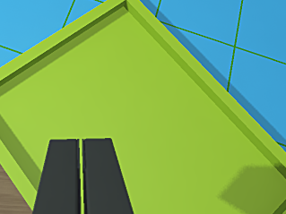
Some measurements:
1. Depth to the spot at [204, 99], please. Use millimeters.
Approximately 223 mm
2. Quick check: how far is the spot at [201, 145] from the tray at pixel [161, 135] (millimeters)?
Approximately 25 mm
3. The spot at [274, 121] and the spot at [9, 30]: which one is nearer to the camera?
The spot at [9, 30]
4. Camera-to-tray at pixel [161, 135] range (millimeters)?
Approximately 208 mm
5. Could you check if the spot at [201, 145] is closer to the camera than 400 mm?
Yes
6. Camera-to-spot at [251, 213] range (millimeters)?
Approximately 209 mm
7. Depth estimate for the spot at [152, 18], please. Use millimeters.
Approximately 222 mm
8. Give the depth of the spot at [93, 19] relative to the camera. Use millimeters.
Approximately 209 mm
